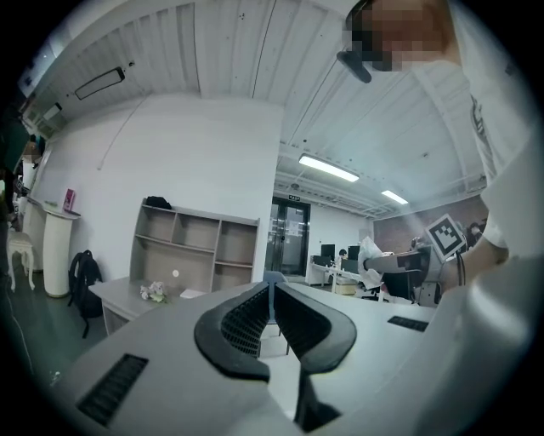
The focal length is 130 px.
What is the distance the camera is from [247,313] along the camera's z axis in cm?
7.6

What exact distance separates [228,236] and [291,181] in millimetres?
2492

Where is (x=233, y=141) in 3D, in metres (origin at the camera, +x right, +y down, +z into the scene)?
(-0.381, -0.734, 1.101)

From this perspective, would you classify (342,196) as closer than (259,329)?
No

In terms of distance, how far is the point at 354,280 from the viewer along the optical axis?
98.35 inches

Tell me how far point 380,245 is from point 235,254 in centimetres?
585.5

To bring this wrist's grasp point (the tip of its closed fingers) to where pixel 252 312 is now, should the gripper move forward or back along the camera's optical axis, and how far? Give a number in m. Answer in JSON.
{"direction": "back", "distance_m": 0.030}

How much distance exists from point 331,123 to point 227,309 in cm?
229.2

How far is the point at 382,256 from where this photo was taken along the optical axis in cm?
20.2

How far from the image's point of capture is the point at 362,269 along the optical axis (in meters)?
0.228

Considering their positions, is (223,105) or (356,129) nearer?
(223,105)

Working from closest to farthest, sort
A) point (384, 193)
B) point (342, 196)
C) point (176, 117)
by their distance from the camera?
1. point (176, 117)
2. point (384, 193)
3. point (342, 196)

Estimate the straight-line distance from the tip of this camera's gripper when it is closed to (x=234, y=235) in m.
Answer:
0.902

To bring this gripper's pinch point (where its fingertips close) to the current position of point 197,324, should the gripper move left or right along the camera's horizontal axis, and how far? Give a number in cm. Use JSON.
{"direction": "left", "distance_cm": 4.4}

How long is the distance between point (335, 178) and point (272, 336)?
11.310 feet

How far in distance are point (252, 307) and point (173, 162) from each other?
1.330 metres

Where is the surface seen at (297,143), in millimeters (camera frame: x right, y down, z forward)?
(437, -1342, 2100)

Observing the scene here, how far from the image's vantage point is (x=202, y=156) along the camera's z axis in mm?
998

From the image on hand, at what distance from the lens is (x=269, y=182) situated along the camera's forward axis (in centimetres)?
111.4

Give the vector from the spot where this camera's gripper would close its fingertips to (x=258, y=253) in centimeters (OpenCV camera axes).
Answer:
(-11.7, 22.2, 85.8)

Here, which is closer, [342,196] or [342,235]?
[342,196]

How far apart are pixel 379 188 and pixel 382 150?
1.383 m

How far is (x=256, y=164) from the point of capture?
3.656 feet

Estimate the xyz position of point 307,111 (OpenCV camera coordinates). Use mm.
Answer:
(483, -1487, 1463)

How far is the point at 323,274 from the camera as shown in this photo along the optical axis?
389.1cm

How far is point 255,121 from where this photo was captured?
1.225m

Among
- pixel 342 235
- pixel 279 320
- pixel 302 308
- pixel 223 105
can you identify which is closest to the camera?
pixel 302 308
